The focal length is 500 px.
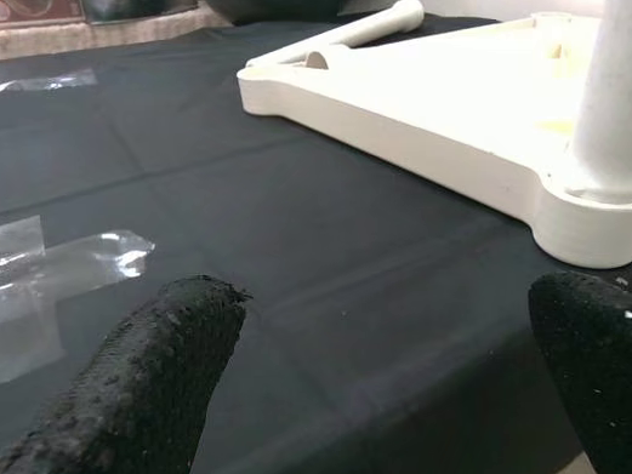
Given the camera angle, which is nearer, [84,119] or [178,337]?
[178,337]

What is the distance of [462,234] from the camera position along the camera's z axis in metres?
0.261

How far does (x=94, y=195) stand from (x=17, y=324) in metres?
0.123

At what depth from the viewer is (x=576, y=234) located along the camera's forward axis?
8.67 inches

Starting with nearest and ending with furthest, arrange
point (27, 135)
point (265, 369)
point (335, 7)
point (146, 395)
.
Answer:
point (146, 395) < point (265, 369) < point (27, 135) < point (335, 7)

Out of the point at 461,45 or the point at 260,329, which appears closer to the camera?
the point at 260,329

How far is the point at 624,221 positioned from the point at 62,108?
48.0 centimetres

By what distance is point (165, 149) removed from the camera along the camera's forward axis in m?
0.386

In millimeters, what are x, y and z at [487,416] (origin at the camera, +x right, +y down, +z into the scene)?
(68, 72, 192)

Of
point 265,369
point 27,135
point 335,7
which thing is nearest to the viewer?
point 265,369

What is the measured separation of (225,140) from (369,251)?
19.4cm

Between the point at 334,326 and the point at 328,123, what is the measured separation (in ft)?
0.712

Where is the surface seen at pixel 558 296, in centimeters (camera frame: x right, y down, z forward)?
(4.3, 1.1, 8.5)

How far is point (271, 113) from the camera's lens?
1.440ft

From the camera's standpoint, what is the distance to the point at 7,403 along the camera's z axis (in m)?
0.182

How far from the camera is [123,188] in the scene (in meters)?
0.331

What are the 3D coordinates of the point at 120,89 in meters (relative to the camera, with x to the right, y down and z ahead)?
(-0.202, -0.153, 0.530)

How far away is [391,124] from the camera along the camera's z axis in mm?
325

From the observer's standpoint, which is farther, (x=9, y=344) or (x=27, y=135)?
(x=27, y=135)

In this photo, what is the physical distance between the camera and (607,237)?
0.214 m

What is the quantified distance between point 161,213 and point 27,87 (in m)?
0.364

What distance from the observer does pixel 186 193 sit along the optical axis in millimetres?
322
